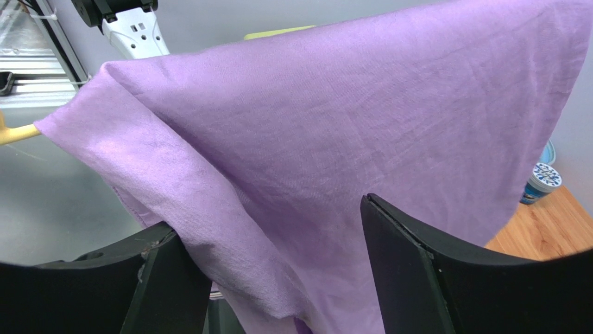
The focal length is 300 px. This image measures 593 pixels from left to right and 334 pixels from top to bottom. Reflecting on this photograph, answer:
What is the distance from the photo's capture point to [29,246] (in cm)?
45.9

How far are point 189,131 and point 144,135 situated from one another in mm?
24

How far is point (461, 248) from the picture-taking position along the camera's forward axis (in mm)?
79

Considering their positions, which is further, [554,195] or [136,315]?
[554,195]

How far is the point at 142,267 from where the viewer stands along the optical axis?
73 mm

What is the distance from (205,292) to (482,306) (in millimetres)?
98

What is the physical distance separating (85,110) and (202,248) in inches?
2.29

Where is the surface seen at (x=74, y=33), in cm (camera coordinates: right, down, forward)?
(-41.2, -25.1, 55.9)

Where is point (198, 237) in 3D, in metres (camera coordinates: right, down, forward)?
(-0.030, 0.023, 0.096)

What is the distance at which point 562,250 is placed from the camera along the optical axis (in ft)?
1.902

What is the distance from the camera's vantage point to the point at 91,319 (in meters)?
0.058

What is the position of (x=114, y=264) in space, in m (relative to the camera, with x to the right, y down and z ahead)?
(-0.039, 0.021, 0.065)

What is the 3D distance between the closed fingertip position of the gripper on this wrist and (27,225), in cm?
54.4

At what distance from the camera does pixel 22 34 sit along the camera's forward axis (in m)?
0.740

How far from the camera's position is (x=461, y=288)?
6.0 centimetres

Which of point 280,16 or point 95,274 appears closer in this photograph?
point 95,274

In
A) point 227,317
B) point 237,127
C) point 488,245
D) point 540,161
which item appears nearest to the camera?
point 237,127

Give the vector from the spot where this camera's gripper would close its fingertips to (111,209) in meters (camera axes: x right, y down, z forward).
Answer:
(-0.311, 0.058, 0.361)

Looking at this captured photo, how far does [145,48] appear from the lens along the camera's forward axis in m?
0.382

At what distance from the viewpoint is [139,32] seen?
0.377 m

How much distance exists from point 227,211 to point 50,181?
0.589 metres

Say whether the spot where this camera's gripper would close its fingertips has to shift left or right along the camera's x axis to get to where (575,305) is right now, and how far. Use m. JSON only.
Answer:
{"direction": "right", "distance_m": 0.039}

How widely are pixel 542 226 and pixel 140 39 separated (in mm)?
796

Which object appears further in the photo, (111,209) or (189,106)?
(111,209)

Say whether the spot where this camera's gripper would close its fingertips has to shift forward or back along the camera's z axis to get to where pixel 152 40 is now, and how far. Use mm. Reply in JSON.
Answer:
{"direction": "forward", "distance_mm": 237}

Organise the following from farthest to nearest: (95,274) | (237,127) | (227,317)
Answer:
(227,317)
(237,127)
(95,274)

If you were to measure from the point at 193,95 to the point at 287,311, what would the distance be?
3.48 inches
